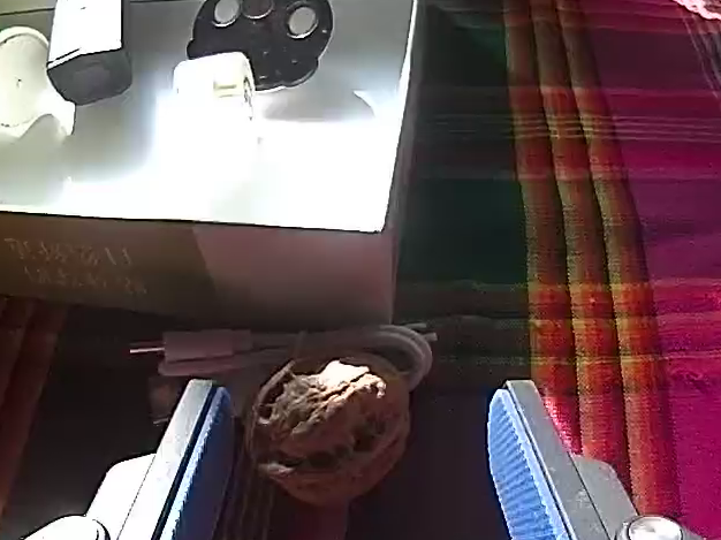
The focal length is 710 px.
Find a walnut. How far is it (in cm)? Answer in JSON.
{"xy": [331, 423], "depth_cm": 11.8}
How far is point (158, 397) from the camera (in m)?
0.143
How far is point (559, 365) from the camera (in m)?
0.149
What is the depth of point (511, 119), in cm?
20.3
